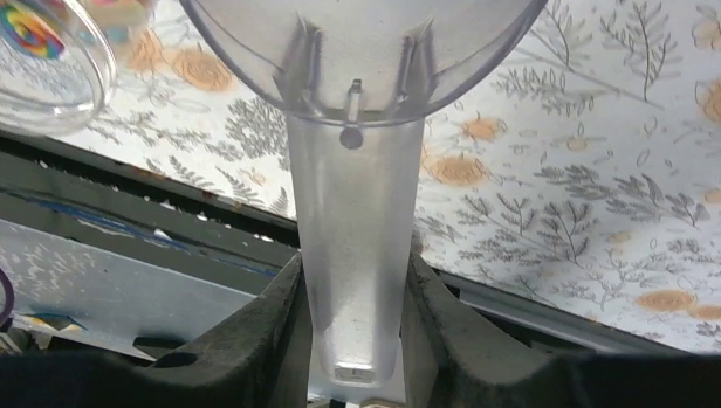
(1) what is distance of the spot at (x=627, y=13) to the camera
a. 33 cm
b. 19 cm
Solution: b
(2) How distant is the spot at (x=627, y=13) from the spot at (x=393, y=243)?
a. 8 cm
b. 31 cm
c. 15 cm
Solution: c
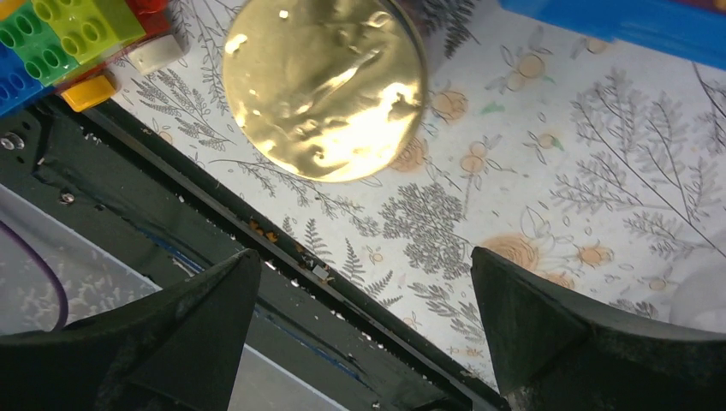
(3) what is distance of the spot at (x=195, y=82) to the camera
a. 11 cm
b. 23 cm
c. 5 cm
Solution: b
(4) How distant is the spot at (x=257, y=258) from the spot at (x=141, y=70)?
a. 5 cm
b. 7 cm
c. 14 cm
d. 9 cm
Solution: c
